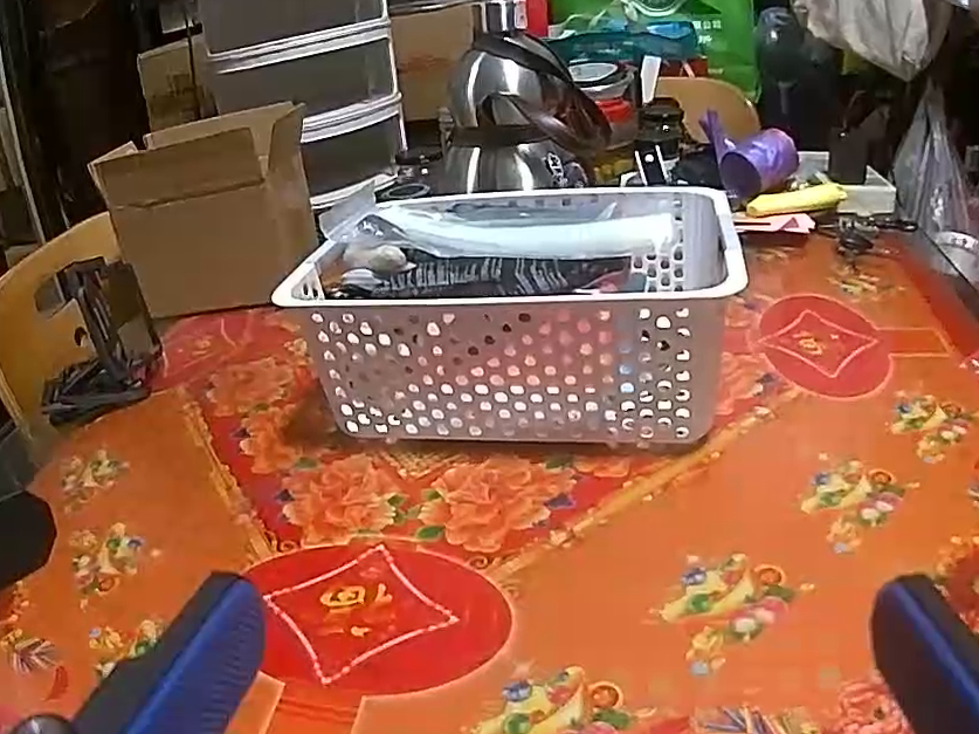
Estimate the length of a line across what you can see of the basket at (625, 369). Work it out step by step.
True size ≈ 26.7 cm
Opposite edges: (298, 317), (724, 317)
Apparent size = 724 − 298 = 426 px
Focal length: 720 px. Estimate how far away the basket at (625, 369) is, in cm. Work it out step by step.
Depth = focal length × true size ÷ apparent size = 720 × 26.7 ÷ 426 = 45.1 cm
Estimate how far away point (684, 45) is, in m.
1.187
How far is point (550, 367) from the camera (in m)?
0.437
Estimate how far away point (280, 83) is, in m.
0.741
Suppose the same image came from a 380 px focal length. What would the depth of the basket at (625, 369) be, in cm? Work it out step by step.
Depth = focal length × true size ÷ apparent size = 380 × 26.7 ÷ 426 = 23.8 cm
